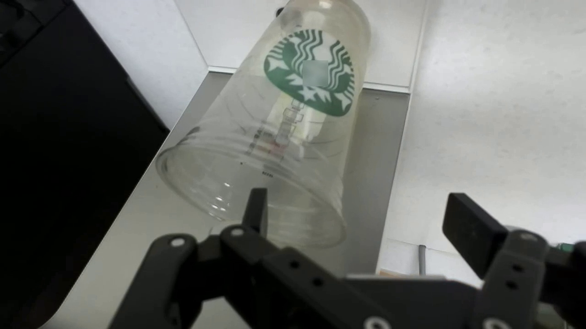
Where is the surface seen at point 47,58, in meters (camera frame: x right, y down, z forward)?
(-0.224, -0.098, 0.305)

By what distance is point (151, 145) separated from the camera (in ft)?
1.502

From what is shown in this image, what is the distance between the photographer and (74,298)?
206 millimetres

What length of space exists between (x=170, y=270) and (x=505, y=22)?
235 mm

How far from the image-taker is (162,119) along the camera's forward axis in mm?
458

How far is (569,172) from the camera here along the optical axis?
0.986ft

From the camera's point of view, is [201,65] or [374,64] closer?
[374,64]

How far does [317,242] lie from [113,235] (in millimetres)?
141

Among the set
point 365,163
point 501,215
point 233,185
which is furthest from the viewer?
point 501,215

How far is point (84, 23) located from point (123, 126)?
120 millimetres

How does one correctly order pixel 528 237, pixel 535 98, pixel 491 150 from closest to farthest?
pixel 528 237 < pixel 535 98 < pixel 491 150

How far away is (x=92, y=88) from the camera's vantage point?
1.160 feet

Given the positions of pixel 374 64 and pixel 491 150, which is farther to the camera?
pixel 491 150

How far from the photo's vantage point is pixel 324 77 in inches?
6.49

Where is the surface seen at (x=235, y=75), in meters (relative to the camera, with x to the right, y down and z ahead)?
(-0.032, -0.048, 0.179)

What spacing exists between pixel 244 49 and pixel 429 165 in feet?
0.728

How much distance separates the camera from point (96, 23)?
1.100 feet

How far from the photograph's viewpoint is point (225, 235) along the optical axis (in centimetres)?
11.4

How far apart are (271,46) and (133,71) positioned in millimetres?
275

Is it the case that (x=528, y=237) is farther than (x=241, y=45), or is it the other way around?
(x=241, y=45)

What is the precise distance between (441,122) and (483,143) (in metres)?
0.045

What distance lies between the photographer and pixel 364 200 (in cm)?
21.3

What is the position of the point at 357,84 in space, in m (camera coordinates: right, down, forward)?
(0.035, -0.046, 0.187)
